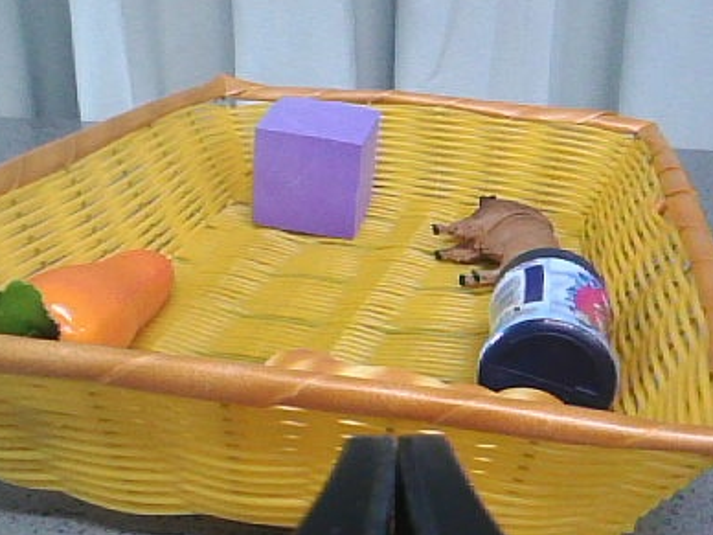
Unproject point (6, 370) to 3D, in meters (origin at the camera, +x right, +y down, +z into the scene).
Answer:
(-0.087, 0.026, 0.231)

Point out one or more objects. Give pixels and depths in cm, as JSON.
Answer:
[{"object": "yellow basket", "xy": [181, 423], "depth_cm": 23.7}]

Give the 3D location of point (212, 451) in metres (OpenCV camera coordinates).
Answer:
(-0.039, 0.049, 0.244)

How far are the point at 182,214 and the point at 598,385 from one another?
0.887ft

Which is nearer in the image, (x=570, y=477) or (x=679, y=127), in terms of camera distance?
(x=570, y=477)

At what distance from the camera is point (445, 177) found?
22.62 inches

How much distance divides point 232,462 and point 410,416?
5.7 centimetres

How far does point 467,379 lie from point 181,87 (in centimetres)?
50.8

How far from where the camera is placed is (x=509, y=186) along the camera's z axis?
56.9 centimetres

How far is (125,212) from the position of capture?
1.466 feet

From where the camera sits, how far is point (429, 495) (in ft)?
0.310

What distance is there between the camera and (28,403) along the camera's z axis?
0.244 metres

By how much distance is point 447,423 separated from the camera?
217mm

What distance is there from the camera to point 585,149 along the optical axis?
21.88 inches

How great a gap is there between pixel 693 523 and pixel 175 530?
0.543ft

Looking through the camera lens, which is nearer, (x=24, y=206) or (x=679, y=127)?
(x=24, y=206)

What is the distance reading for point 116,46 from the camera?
2.557 feet
